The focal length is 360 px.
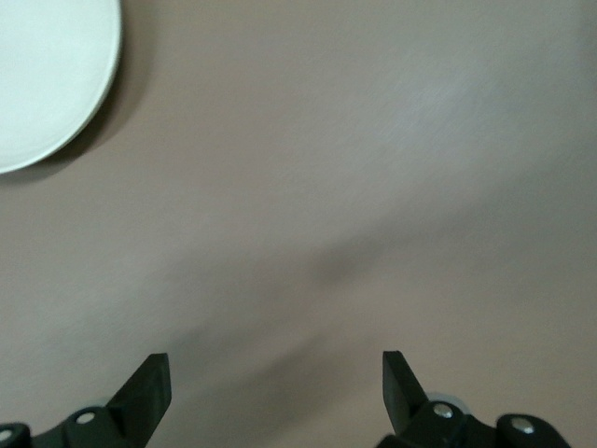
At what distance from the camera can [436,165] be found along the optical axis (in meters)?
0.249

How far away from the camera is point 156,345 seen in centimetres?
26.3

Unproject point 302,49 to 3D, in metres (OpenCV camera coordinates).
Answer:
(0.001, -0.123, 0.251)

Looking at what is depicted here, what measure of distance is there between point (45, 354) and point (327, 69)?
294 mm

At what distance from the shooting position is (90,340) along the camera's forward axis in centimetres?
26.5

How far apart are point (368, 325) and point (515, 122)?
0.565 ft

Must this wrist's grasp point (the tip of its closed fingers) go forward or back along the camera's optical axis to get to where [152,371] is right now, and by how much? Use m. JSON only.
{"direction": "back", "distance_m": 0.032}

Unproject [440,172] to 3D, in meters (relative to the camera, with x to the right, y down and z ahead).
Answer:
(0.097, -0.037, 0.249)

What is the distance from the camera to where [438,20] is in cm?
24.5

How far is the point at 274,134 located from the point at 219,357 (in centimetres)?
16.5

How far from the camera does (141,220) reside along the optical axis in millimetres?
260

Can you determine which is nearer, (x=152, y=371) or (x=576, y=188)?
(x=152, y=371)

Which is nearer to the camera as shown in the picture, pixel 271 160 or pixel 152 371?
pixel 152 371

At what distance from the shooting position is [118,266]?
26.2 centimetres

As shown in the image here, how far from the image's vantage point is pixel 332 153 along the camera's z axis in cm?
25.2

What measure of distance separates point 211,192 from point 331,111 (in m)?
0.102

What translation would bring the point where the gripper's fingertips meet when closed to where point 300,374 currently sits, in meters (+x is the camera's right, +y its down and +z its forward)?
(0.011, 0.047, 0.094)

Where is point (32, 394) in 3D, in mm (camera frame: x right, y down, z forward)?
(-202, 127, 269)

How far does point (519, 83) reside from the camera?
244 millimetres

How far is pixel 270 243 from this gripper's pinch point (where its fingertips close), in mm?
104

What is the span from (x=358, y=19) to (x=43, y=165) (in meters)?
0.250

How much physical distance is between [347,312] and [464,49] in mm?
198

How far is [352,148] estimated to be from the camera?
0.824 feet

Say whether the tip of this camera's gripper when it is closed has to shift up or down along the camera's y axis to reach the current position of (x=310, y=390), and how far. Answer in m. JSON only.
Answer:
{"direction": "down", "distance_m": 0.059}
